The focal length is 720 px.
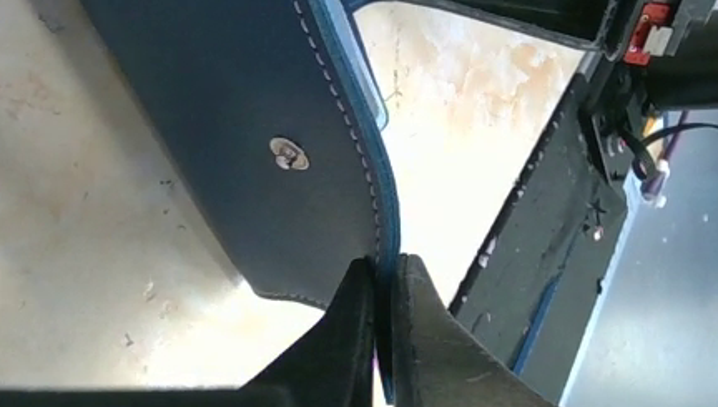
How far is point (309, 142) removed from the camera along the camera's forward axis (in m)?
0.14

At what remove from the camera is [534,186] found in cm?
35.8

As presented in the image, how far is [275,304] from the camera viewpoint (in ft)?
0.71

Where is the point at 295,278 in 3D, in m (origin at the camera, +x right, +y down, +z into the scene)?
(-0.016, 0.019, 0.181)

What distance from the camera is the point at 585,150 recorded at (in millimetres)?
411

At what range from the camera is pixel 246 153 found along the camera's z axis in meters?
0.16

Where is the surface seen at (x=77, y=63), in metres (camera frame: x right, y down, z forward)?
(-0.062, -0.031, 0.161)

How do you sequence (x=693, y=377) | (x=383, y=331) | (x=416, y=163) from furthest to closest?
(x=693, y=377), (x=416, y=163), (x=383, y=331)

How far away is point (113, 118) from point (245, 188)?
3.5 cm

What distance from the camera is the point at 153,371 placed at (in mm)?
182

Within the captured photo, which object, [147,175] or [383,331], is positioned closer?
[383,331]

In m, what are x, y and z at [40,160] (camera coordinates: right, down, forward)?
(-0.068, -0.009, 0.156)

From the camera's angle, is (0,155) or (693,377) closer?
(0,155)

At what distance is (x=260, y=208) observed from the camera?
0.17 m

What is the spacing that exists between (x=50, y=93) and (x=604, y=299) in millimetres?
366

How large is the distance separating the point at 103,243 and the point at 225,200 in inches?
1.15

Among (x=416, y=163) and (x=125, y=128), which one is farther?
(x=416, y=163)

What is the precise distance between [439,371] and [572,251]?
0.32 m

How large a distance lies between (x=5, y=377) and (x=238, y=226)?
6.0cm

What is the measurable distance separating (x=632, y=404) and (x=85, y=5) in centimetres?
46.1

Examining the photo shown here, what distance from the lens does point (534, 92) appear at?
358 millimetres

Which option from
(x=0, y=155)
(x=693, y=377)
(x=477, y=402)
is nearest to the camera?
(x=477, y=402)

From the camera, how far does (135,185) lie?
0.17m
